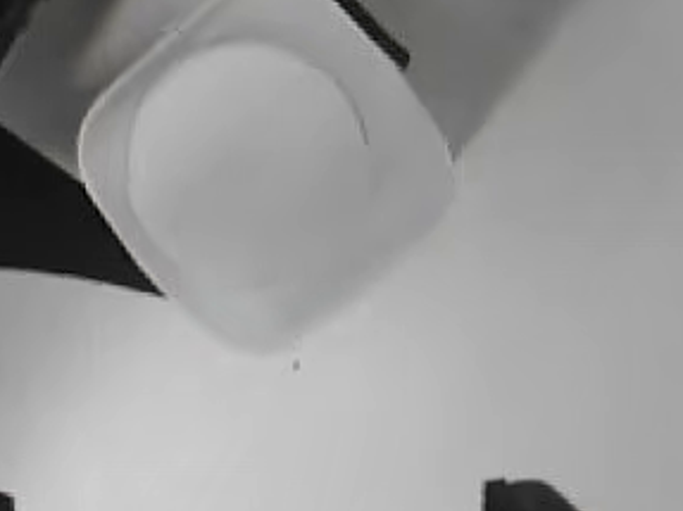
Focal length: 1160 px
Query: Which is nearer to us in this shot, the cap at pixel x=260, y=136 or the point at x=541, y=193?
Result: The cap at pixel x=260, y=136.
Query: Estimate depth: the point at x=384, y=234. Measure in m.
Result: 0.204 m.
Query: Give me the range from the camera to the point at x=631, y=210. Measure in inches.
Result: 11.7 in.
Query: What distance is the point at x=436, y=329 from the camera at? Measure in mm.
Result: 301 mm.
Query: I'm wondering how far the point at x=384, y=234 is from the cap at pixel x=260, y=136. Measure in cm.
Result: 3.6 cm.
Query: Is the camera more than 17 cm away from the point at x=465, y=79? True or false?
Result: True.
